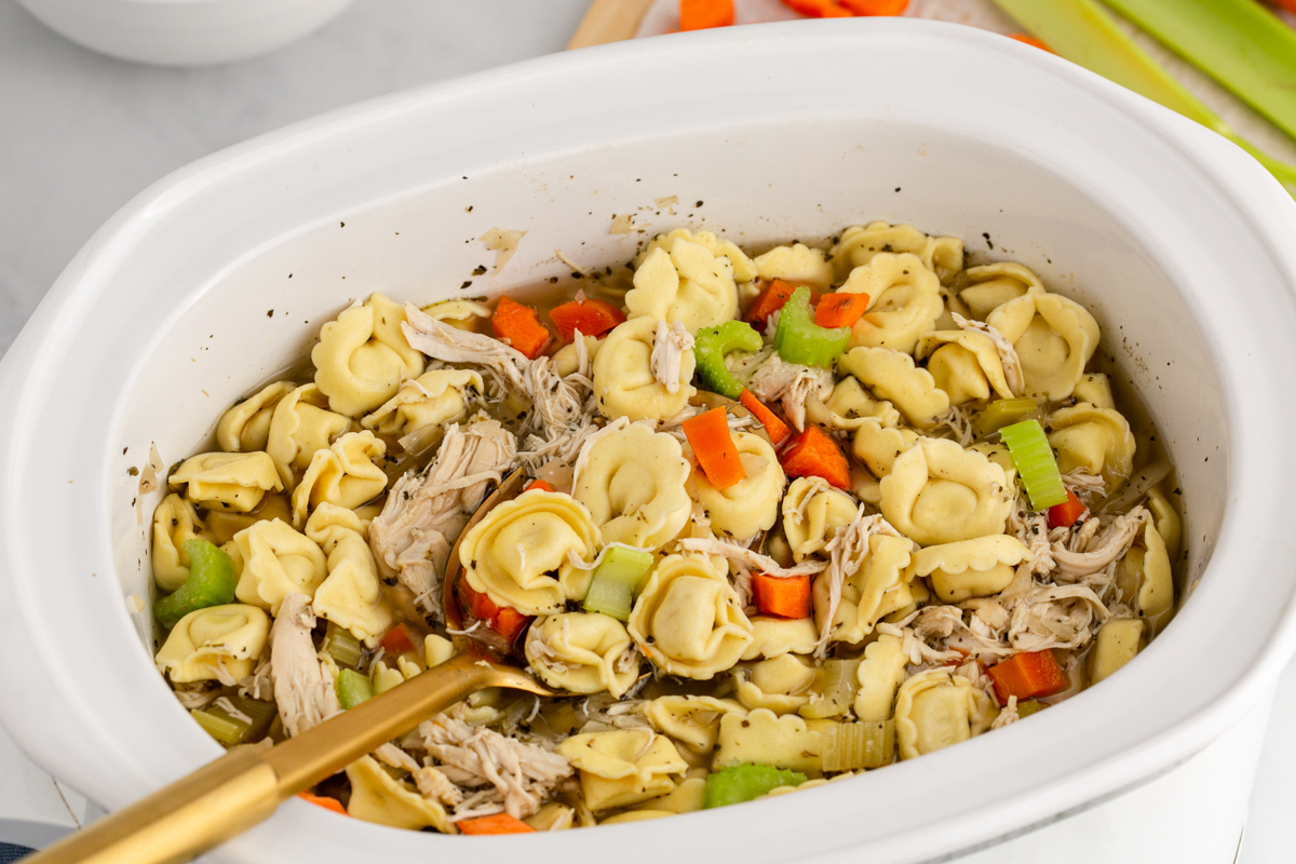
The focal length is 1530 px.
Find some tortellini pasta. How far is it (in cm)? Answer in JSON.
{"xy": [349, 576], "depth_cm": 32.7}
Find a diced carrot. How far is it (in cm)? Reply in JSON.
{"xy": [714, 448], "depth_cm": 33.3}
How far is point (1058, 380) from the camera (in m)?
0.361
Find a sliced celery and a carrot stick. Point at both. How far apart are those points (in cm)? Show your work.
Sliced celery: at (1035, 462), depth ≈ 34.2 cm
Carrot stick: at (1028, 676), depth ≈ 31.9 cm
Gap in the image plane ≈ 4.5 cm
Depth gap = 34.2 − 31.9 = 2.3 cm
Distance = √(gap in the image plane² + depth gap²) = √(4.5² + 2.3²) = 5.1 cm
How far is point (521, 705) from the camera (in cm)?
32.5
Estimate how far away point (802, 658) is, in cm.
32.8
